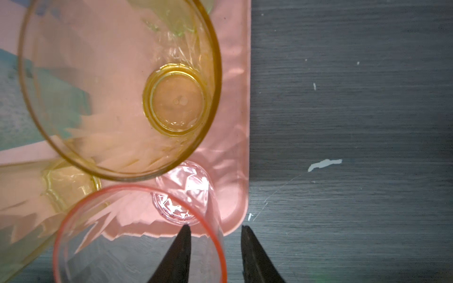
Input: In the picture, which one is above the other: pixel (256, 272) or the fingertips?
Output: In the picture, the fingertips are above pixel (256, 272).
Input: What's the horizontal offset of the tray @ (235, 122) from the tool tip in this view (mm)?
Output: It's 20 mm right.
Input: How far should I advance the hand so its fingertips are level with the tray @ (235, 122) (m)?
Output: Close to 0.083 m.
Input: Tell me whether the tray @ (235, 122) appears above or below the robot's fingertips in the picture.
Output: In the picture, the tray @ (235, 122) is above the robot's fingertips.
